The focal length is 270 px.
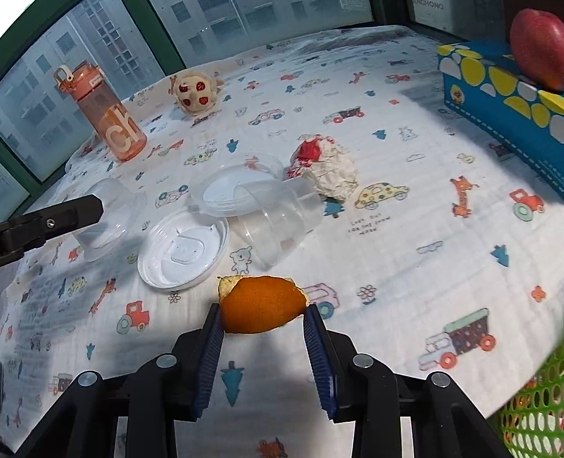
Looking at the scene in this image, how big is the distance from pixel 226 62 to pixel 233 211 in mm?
523

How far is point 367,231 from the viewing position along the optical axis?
204 mm

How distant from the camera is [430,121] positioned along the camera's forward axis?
0.265 metres

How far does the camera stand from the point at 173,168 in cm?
35.6

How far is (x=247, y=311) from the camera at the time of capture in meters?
0.111

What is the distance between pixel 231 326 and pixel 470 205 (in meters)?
0.206

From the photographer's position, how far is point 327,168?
20.6 centimetres

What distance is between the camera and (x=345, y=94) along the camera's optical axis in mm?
349

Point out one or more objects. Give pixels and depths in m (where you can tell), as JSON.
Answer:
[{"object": "white lid", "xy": [184, 253], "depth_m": 0.243}, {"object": "orange peel", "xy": [262, 303], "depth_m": 0.113}, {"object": "green basket", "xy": [559, 392]}, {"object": "table", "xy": [415, 253], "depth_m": 0.179}, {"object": "tipped clear cup", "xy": [284, 225]}, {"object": "crumpled wrapper", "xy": [326, 168], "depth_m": 0.206}]

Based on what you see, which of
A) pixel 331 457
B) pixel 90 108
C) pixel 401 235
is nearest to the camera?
pixel 331 457

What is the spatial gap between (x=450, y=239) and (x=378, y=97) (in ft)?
0.793

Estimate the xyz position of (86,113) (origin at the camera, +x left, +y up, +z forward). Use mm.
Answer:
(344, 217, 355)

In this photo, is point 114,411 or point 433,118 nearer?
point 114,411

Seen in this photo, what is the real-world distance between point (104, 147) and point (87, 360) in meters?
0.559

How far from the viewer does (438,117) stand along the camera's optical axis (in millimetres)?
267

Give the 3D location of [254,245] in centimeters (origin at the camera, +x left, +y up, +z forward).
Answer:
(2.4, -1.4, 22.8)

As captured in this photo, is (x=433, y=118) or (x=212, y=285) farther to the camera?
(x=433, y=118)

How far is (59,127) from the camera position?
0.543m
